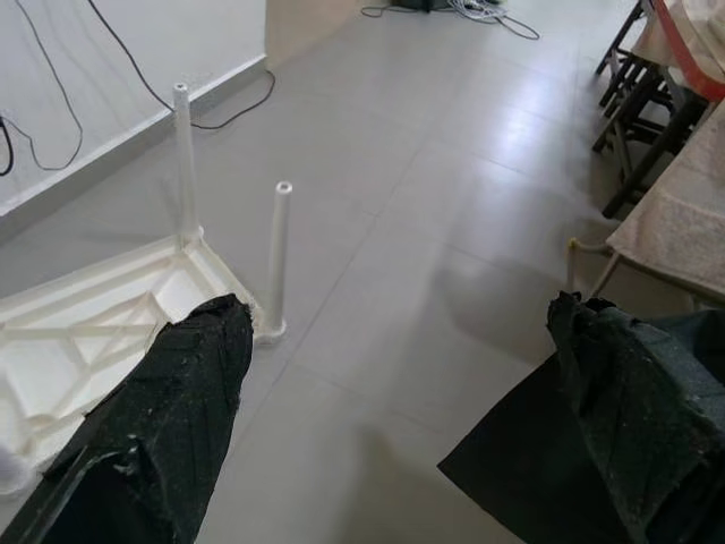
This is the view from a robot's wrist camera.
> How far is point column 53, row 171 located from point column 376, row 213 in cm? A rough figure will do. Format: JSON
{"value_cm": 78}
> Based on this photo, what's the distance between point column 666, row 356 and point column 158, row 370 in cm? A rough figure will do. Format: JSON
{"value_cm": 8}
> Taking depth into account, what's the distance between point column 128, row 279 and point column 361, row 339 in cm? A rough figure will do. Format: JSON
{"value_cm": 52}
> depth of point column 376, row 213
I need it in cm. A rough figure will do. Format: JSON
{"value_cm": 129}
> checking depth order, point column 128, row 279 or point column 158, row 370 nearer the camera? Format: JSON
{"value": "point column 158, row 370"}
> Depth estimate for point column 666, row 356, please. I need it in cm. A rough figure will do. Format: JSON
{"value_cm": 7}
